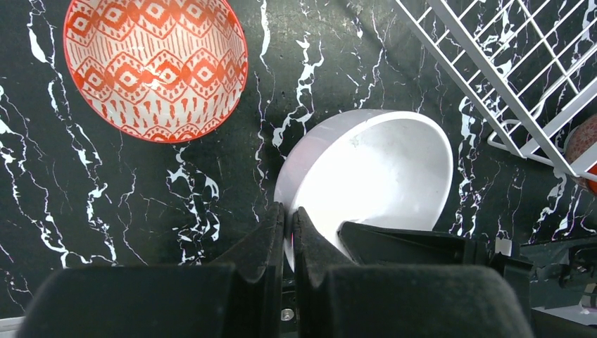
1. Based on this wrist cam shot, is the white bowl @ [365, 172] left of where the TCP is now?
No
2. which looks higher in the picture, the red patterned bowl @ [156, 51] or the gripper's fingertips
The red patterned bowl @ [156, 51]
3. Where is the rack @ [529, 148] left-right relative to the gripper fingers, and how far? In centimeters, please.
Right: 25.2 cm
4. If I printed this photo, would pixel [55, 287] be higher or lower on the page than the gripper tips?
Lower
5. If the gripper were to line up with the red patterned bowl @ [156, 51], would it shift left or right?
Left
